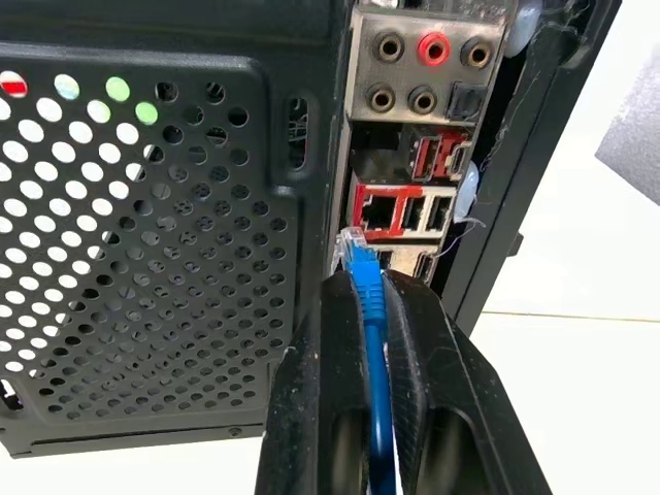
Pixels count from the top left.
the spot at pixel (343, 179) distance from viewpoint: 5.1 inches
straight-line distance the spot at pixel (302, 46) to the spot at pixel (264, 112): 0.7 inches
camera range to the spot at pixel (271, 336): 6.1 inches
the spot at pixel (302, 46) depth: 3.9 inches
distance camera to the spot at pixel (253, 98): 4.0 inches
the spot at pixel (461, 43) z distance from camera: 4.2 inches
the spot at pixel (264, 112) distance from lens: 4.1 inches
